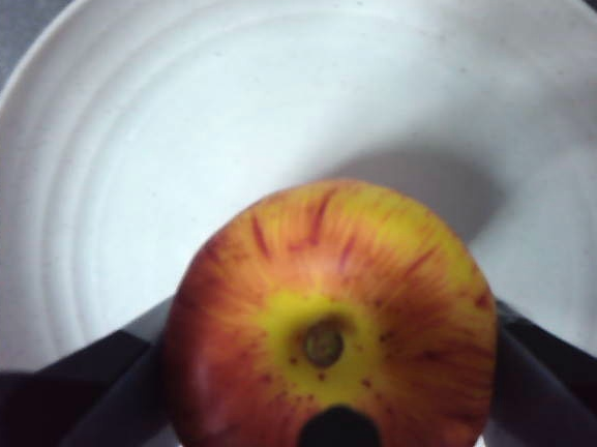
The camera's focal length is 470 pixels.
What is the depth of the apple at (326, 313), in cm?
8.8
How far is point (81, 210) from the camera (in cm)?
14.6
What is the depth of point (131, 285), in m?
0.153
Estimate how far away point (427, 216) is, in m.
0.092
